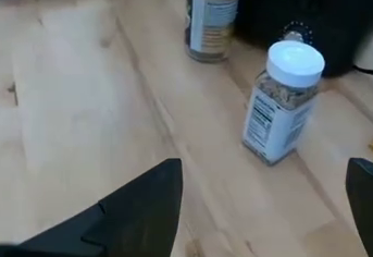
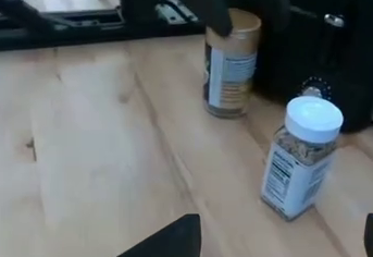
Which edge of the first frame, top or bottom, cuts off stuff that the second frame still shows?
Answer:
Top
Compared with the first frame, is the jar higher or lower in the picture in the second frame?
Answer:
Lower
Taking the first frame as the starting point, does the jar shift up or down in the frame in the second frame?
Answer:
Down
